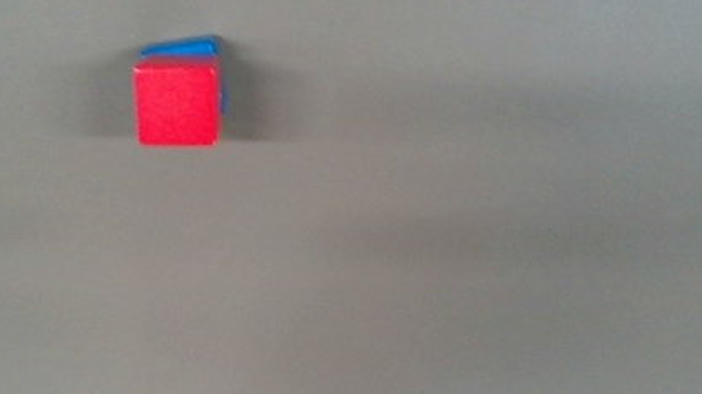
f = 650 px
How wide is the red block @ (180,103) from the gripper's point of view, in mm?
50 mm
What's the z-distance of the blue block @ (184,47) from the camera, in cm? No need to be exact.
44 cm
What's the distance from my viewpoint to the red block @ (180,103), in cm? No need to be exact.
40 cm
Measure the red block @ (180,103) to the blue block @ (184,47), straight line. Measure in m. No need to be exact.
0.06 m
